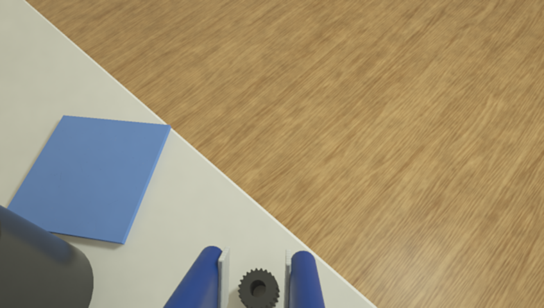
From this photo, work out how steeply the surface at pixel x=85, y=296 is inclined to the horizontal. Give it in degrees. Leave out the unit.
90
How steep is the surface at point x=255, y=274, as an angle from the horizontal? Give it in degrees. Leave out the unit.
0
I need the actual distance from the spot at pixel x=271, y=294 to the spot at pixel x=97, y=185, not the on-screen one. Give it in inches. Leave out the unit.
6.3
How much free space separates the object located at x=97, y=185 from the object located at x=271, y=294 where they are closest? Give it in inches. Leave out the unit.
3.6
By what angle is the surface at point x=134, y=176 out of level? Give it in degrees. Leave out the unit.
0
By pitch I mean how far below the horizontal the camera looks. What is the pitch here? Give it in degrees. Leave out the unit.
57
